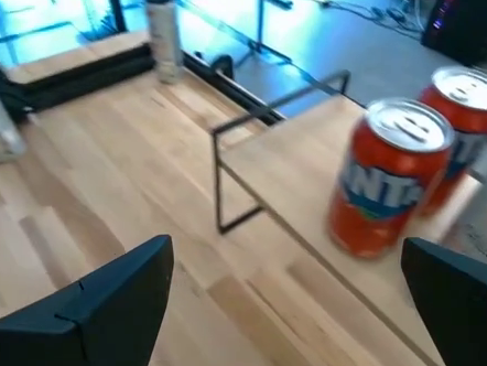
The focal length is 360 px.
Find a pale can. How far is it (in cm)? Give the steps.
Pixel: (162, 17)
Opposite edges: (151, 39), (178, 35)
Apparent span = √((178 − 151)² + (39 − 35)²) = 27 px
Real span ≈ 5.0 cm
Distance from the camera = focal length × real span ÷ apparent span = 360 × 5.0 ÷ 27 = 66.7 cm
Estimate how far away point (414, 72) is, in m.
2.490
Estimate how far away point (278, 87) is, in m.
2.269
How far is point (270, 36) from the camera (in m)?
2.734
